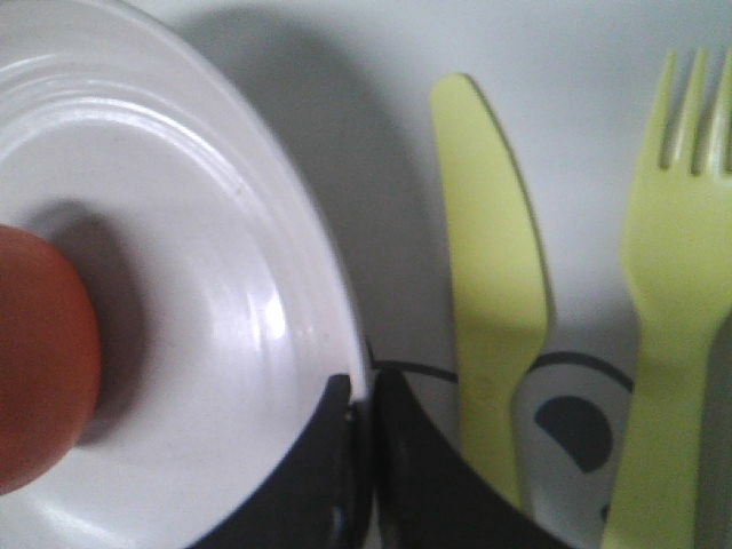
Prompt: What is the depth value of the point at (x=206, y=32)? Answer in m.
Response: 0.186 m

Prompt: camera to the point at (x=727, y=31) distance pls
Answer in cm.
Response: 11.6 cm

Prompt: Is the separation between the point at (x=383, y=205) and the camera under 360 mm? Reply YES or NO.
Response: YES

